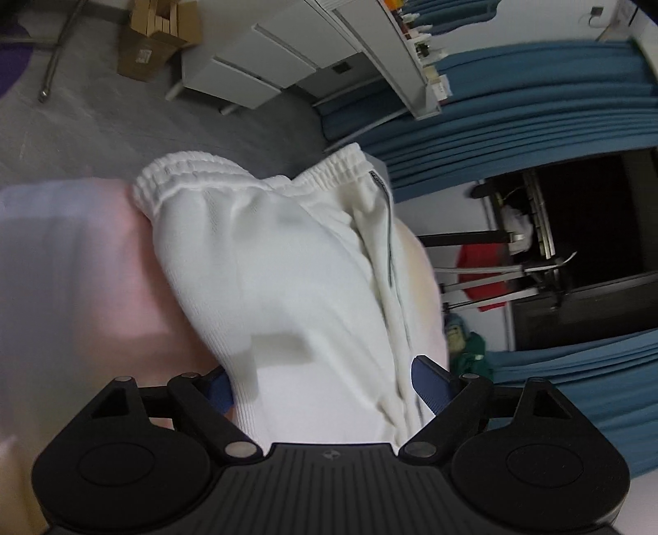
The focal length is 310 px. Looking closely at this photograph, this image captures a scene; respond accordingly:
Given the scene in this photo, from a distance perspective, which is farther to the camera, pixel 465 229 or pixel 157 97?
pixel 465 229

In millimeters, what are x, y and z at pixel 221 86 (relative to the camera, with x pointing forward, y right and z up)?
(885, -402, 718)

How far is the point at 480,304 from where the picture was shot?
125.4 centimetres

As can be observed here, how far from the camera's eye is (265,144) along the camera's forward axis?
1381 mm

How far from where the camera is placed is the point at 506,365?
5.733 feet

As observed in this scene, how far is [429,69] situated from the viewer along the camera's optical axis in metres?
1.331

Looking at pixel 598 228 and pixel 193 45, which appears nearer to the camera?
pixel 193 45

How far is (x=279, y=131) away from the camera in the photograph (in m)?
1.497

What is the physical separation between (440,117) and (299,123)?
86.6 centimetres

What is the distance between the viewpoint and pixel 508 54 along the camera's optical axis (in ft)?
4.330

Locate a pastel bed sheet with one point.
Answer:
(61,268)

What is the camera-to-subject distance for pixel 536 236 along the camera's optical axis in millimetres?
2055

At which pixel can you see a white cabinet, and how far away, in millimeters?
(263, 61), 822 millimeters

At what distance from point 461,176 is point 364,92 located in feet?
2.729

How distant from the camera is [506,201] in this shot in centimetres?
215.5

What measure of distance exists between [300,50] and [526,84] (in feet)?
4.921

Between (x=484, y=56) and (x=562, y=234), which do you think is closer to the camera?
(x=484, y=56)

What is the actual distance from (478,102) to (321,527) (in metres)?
2.074

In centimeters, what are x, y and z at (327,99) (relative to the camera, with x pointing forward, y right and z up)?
(180.9, -5.0, 125.8)

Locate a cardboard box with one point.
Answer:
(151, 41)
